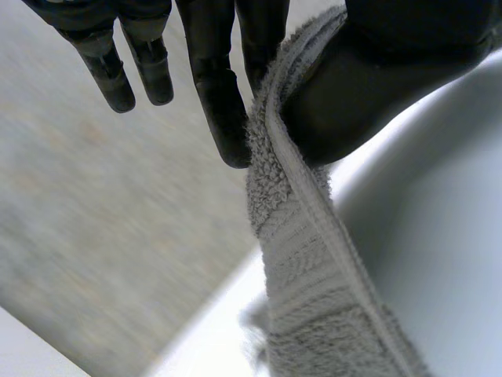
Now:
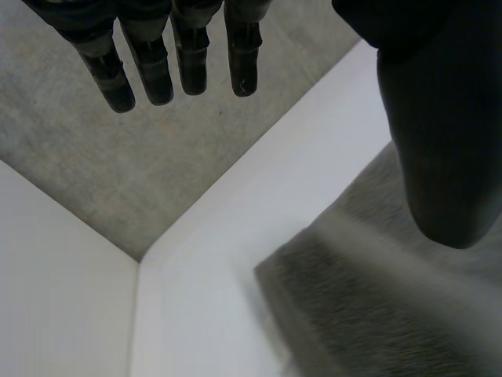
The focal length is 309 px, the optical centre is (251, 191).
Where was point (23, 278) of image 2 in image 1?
out of view
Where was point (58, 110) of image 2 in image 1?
[51, 235]
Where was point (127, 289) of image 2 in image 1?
out of view
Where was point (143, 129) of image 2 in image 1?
[137, 248]
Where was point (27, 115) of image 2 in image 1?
[19, 242]
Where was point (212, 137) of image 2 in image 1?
[208, 249]
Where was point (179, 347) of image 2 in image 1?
out of view
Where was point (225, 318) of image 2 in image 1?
out of view
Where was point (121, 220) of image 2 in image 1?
[109, 350]
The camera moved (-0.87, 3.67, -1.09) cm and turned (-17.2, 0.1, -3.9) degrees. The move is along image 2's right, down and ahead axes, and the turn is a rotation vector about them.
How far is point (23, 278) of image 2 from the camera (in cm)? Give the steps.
Same point in image 1: out of view, so can't triangulate
Depth ≈ 38.8 cm
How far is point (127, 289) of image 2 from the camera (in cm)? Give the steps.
Same point in image 1: out of view, so can't triangulate
Depth ≈ 54.8 cm
